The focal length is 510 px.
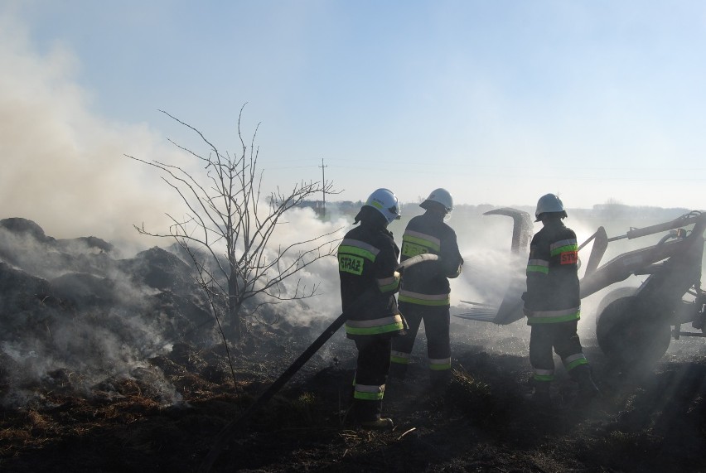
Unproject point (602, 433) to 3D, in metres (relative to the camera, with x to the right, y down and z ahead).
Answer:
(2.33, 1.85, 4.82)

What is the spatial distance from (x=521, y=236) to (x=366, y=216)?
701cm

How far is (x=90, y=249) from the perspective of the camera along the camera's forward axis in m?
10.1

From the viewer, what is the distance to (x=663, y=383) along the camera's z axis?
21.0 ft

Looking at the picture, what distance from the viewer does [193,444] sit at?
4.16 meters

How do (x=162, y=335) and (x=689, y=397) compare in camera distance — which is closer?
(x=689, y=397)

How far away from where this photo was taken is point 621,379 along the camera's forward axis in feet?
21.8

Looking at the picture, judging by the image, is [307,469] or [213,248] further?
[213,248]

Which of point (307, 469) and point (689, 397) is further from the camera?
point (689, 397)

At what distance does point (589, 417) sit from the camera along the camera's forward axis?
523cm

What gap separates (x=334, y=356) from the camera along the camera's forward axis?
778 centimetres

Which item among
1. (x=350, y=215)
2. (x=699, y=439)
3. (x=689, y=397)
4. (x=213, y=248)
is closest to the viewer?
(x=699, y=439)

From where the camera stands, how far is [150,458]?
152 inches

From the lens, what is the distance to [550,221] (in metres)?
5.92

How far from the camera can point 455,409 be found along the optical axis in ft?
17.4

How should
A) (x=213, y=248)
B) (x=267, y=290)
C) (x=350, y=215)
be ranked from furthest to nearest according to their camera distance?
(x=350, y=215)
(x=213, y=248)
(x=267, y=290)

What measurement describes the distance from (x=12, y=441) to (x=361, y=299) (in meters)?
3.02

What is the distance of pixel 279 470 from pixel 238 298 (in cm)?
427

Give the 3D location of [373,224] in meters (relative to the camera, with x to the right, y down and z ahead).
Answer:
(0.20, -0.12, 4.94)

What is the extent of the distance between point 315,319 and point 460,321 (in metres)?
4.07

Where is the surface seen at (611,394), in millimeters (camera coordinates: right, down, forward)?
(3006, 1837, 5965)

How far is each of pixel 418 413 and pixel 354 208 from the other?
48967mm

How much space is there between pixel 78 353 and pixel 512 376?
5.39m
